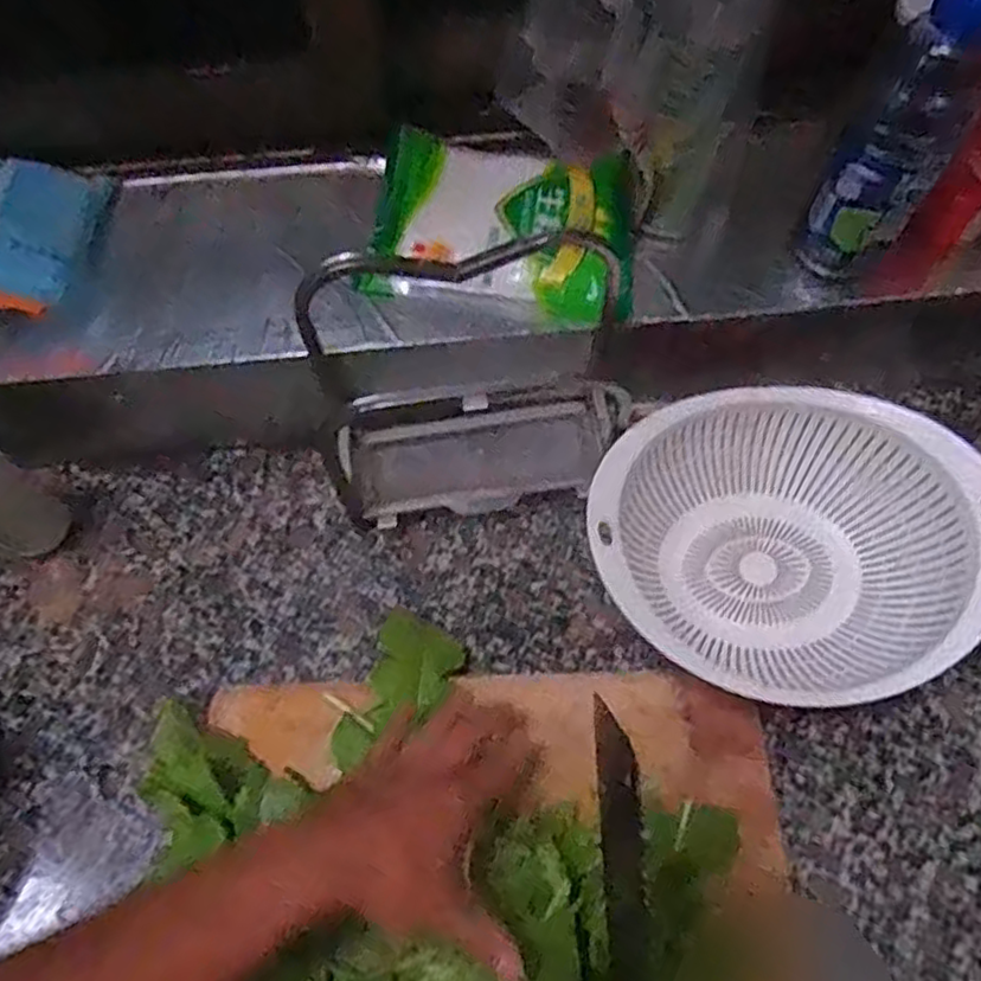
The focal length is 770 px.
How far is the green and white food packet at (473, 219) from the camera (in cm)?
59.5
